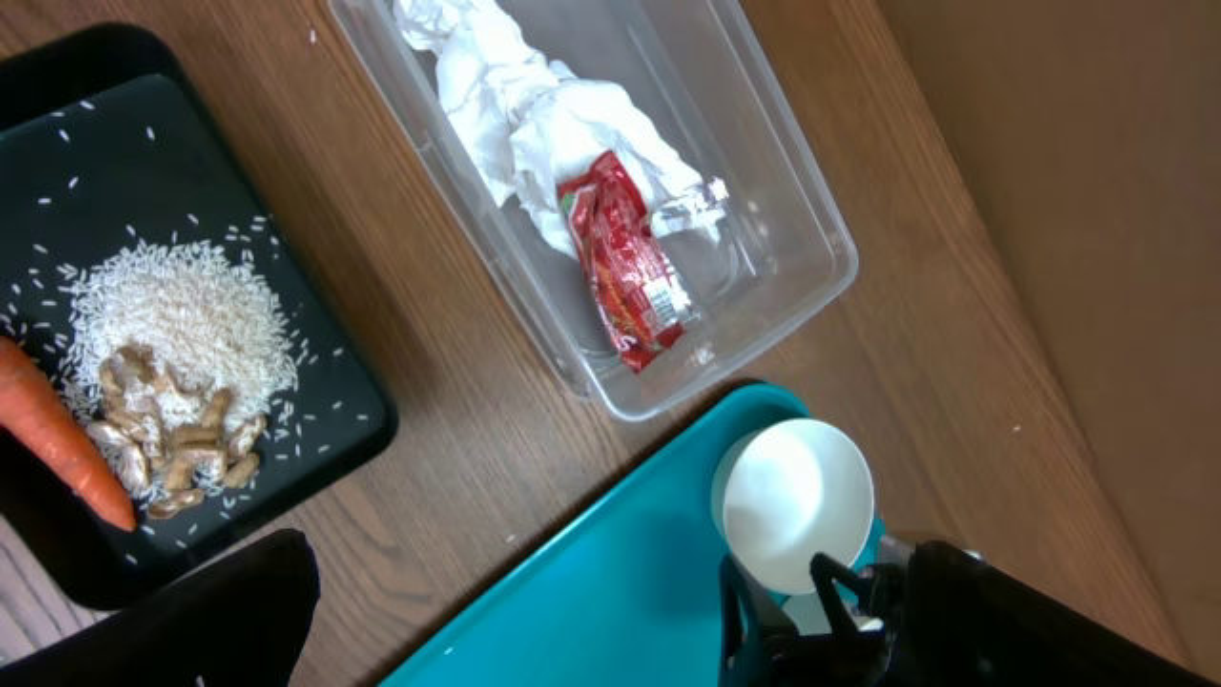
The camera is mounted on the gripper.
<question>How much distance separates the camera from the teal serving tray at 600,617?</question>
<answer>about 43.2 cm</answer>
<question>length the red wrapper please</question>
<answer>about 12.5 cm</answer>
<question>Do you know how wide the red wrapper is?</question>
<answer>about 5.1 cm</answer>
